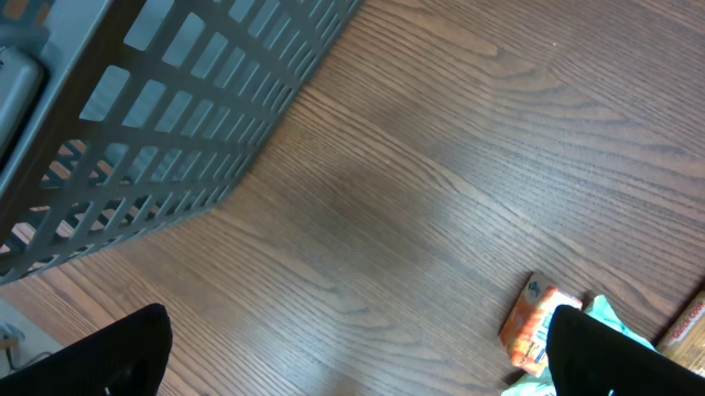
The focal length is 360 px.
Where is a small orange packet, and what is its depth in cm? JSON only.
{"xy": [524, 330], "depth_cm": 29.9}
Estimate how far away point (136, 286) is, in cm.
42.1
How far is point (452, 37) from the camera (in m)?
0.347
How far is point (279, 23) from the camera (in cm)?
24.3
